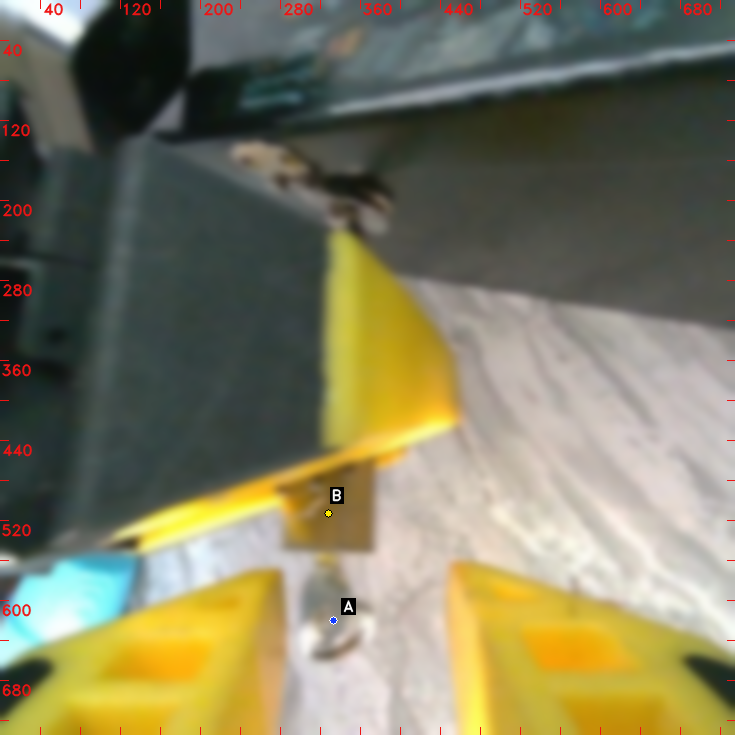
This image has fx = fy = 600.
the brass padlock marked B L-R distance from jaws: left 7 mm
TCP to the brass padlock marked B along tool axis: 15 mm
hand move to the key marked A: left 6 mm, down 14 mm, forward 8 mm
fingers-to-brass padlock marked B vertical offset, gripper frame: up 4 mm
